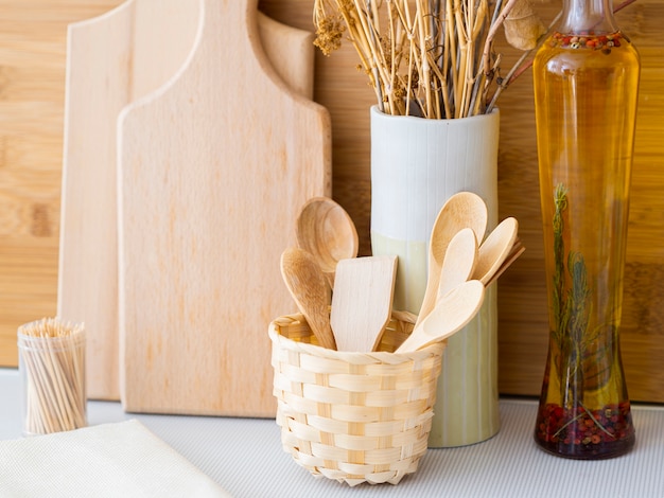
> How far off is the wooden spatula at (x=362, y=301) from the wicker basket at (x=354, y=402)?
~7.8 centimeters
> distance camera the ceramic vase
~88.7 centimeters
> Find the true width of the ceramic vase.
~7.4 centimeters
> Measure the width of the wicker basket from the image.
~10.2 centimeters
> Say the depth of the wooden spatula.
~88.3 centimeters
